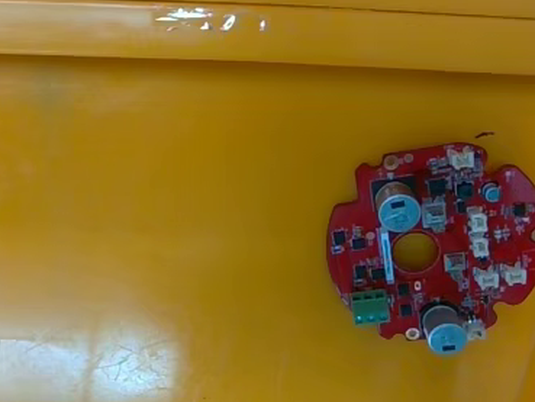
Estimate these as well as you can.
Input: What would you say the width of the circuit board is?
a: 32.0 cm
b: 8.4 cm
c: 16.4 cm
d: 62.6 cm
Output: b: 8.4 cm
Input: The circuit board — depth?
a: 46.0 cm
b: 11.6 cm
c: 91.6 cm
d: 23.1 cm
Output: d: 23.1 cm
